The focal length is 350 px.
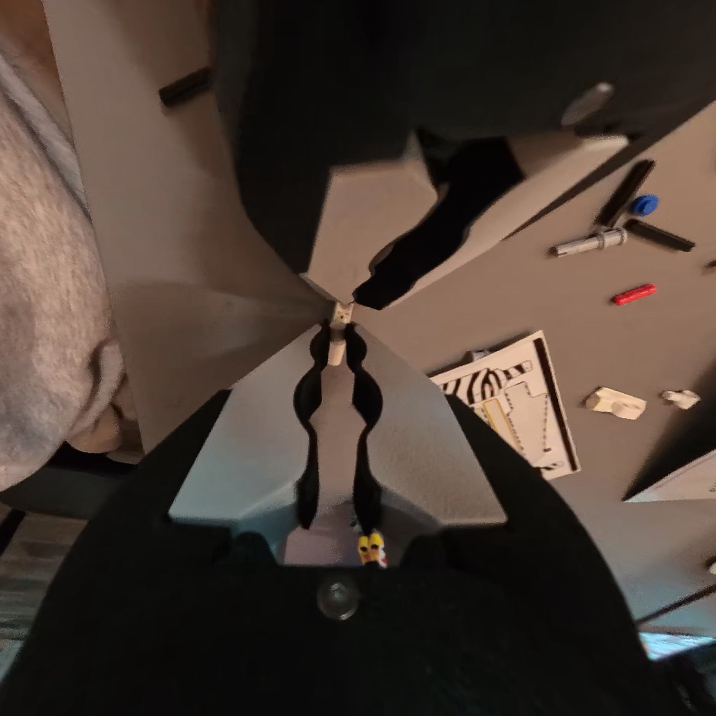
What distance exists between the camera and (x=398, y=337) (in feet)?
0.58

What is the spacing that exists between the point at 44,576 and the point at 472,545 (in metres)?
2.93

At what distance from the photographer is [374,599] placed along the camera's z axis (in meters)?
0.05

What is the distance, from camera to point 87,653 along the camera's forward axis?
43 millimetres

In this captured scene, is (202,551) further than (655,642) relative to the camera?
No

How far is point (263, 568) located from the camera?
53 mm

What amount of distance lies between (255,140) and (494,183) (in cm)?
5.3

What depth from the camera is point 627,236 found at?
0.494 feet

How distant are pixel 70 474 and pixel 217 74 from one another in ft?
1.37

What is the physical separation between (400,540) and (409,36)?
80mm

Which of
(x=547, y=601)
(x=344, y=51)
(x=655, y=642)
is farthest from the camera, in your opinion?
(x=655, y=642)

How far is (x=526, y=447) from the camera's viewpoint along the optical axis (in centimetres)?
23.6

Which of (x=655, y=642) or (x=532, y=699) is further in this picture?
(x=655, y=642)

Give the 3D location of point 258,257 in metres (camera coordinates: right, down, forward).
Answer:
(-0.043, -0.043, 0.146)

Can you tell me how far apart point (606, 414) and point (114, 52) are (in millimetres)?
286

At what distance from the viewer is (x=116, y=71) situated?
0.10m

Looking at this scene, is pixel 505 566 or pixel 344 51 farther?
pixel 505 566

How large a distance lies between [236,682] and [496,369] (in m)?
0.17

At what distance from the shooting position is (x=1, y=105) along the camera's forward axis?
0.13m

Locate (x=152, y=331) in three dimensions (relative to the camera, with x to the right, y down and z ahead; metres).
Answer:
(-0.101, -0.013, 0.166)

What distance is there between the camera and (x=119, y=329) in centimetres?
16.3

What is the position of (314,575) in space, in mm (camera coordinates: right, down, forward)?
(-7, 33, 52)

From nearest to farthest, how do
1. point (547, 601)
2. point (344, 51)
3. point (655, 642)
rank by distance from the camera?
point (344, 51), point (547, 601), point (655, 642)
